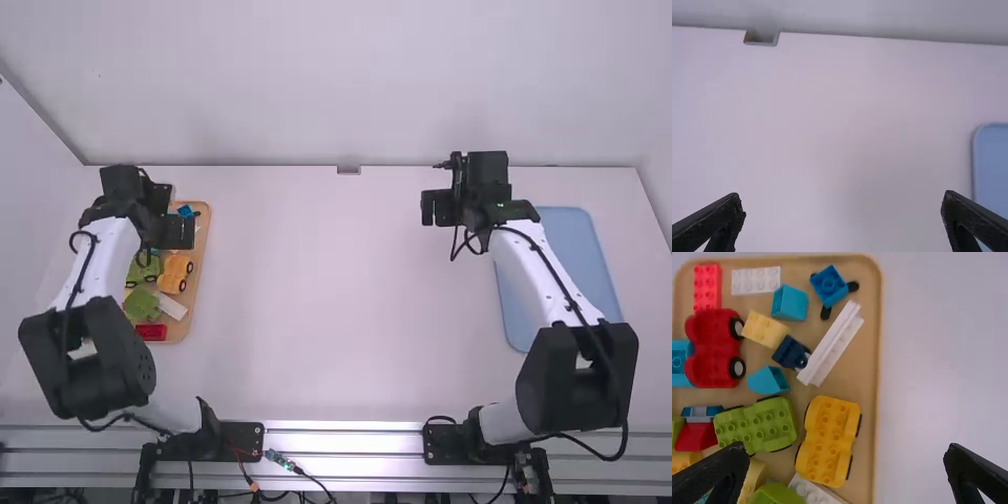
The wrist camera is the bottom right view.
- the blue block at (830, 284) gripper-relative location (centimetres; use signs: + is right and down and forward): (-1.6, -6.8, +18.0)
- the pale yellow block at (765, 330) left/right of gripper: left
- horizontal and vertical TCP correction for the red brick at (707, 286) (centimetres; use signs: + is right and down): (-17.6, -6.6)
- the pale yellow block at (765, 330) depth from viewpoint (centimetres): 23.6
